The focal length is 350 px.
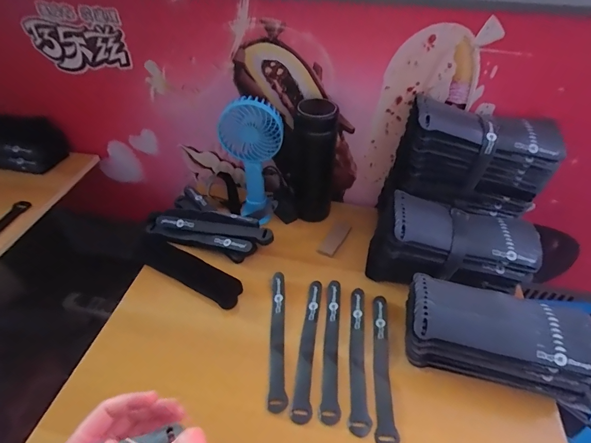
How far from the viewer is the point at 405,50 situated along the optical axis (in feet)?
1.731

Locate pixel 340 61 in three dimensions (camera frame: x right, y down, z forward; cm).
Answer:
(7.0, -24.8, 54.8)

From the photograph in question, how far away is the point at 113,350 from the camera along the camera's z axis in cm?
50.2

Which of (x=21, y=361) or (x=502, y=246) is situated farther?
(x=21, y=361)

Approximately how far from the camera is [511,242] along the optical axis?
491mm

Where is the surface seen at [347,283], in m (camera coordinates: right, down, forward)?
(0.081, 0.096, 0.553)

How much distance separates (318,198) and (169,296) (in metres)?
0.300

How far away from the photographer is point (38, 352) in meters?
1.071

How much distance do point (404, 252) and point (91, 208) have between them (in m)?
0.839

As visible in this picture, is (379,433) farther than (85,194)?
No

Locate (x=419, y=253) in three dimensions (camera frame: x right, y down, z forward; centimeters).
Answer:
(17.5, 4.5, 50.0)

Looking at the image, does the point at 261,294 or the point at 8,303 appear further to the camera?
the point at 8,303

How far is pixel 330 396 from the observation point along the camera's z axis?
17.09 inches

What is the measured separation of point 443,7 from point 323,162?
0.900 feet

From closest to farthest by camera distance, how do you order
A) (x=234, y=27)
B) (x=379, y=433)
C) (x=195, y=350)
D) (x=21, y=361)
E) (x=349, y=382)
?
(x=379, y=433) < (x=349, y=382) < (x=195, y=350) < (x=234, y=27) < (x=21, y=361)

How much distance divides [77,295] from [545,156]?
1.242 m

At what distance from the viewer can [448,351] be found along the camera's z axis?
42.4 centimetres

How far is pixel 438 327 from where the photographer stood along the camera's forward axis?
417mm

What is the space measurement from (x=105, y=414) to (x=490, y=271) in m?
0.484

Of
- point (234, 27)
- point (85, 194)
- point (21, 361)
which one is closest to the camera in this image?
point (234, 27)

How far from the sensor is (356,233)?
2.099 ft

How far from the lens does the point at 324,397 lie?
0.433 metres

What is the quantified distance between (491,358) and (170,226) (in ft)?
1.675
